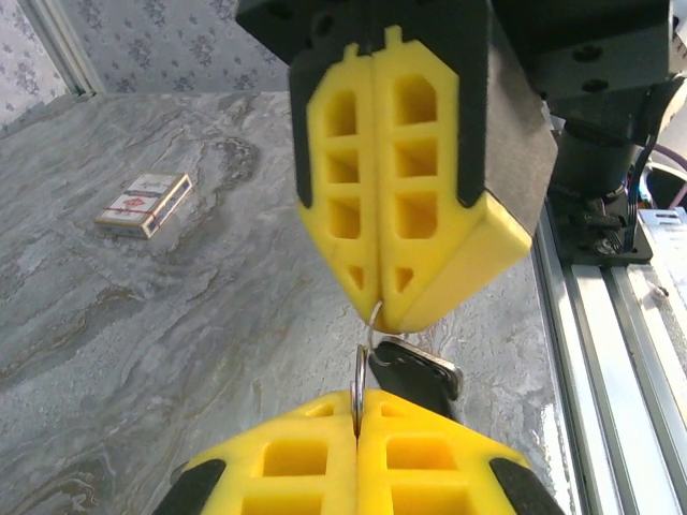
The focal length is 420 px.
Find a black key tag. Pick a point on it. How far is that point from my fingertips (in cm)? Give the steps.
Where the fingertips would meet: at (354, 416), depth ~ 9.3 cm
Black key tag: at (409, 372), depth ~ 10.5 cm
Ahead = object depth - fingertip depth = 10.5 - 9.3 = 1.2 cm
Right of the fingertips ~ 1.4 cm
Down from the fingertips ~ -0.7 cm
Distance = sqrt(ahead**2 + right**2 + down**2) = sqrt(1.2**2 + 1.4**2 + (-0.7)**2) = 2.0 cm
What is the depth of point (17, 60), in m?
0.655
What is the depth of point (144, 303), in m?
0.356
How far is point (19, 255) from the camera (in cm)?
41.3
